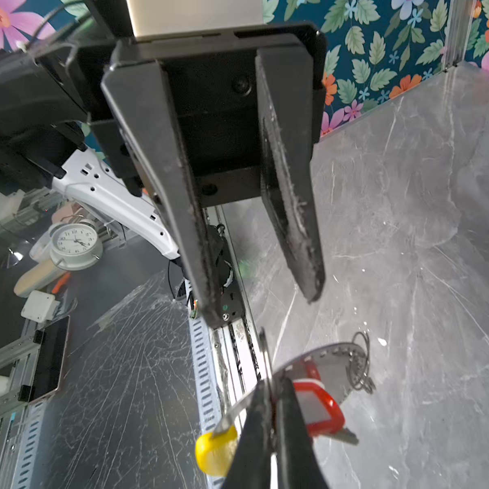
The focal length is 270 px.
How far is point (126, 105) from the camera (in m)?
0.087
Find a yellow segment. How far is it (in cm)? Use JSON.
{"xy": [222, 452], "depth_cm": 6.2}
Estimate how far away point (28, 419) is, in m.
0.556
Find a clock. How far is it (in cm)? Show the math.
Position in the image: (75, 243)
Endpoints: (72, 223), (79, 269)
Size in the image = sqrt((79 - 72)**2 + (269 - 223)**2) = 47 px
Actual size ~ 11.9 cm
Depth = focal length * actual size / size in the image = 270 * 11.9 / 47 = 68.4 cm
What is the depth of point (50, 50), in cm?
19.0
